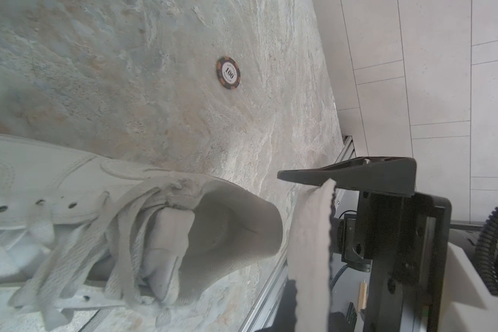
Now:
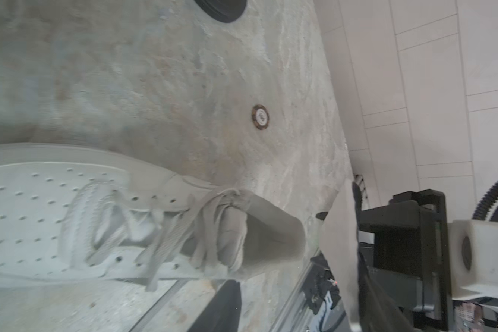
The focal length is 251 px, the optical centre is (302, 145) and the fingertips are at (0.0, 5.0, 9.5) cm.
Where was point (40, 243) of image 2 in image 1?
out of view
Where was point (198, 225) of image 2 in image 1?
[113, 241]
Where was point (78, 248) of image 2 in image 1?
out of view
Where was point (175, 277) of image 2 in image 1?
[92, 307]
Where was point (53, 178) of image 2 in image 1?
out of view
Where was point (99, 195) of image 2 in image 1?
out of view
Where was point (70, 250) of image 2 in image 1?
out of view
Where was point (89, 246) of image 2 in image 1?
out of view
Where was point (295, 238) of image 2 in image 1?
[269, 227]
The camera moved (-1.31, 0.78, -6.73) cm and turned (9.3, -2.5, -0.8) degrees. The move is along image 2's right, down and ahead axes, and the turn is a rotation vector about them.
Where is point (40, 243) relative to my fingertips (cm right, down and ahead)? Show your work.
Same point in image 1: out of view, so can't triangulate
Estimated depth: about 14.7 cm
Right of the camera: about -15.4 cm
Down from the camera: about 5.4 cm
Offset = (right, down, depth) - fingertips = (-15.4, 5.4, 14.7) - (0.0, 5.0, 9.5) = (-15.4, 0.4, 5.2) cm
Would the fingertips close on that exact spot? no
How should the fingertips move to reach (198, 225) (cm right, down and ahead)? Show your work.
Same point in image 1: (113, 241)
Lens distortion: small
With the camera's turn undone = (113, 241) rotated by (-9.3, 2.5, 0.8) degrees = (114, 284)
Parallax in x = 114 - 198 = -84 px
Pixels from centre = 114 - 302 = -188 px
Depth = (focal length * move right - pixels from centre * move ahead) / parallax = (251 * (-1.31) - (-188) * (-6.73)) / (-84) = (-328.81 - 1265.24) / (-84) = -1594.05 / (-84) = 19.0 cm
Right of the camera: about -7.8 cm
Down from the camera: about 5.7 cm
Offset = (right, down, depth) - fingertips = (-7.8, 5.7, 19.0) - (0.0, 5.0, 9.5) = (-7.8, 0.7, 9.5) cm
Would the fingertips close on that exact spot? no
